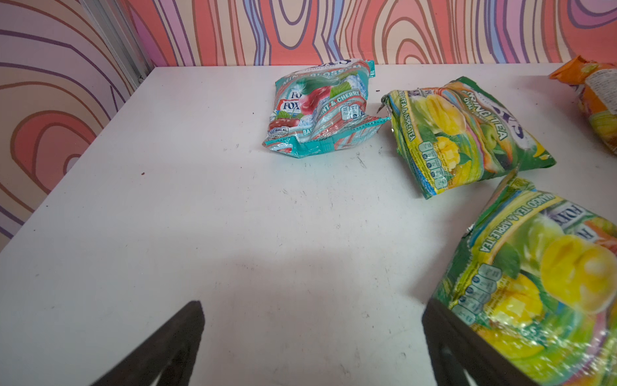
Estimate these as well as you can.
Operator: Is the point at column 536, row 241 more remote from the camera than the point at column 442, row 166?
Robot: no
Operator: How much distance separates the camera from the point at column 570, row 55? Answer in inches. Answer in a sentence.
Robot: In this image, the depth of the point at column 570, row 55 is roughly 15.2 inches.
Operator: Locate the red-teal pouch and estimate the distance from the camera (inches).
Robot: column 323, row 111, 8.6 inches
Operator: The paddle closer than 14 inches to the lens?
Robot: I don't see the paddle anywhere in the frame.
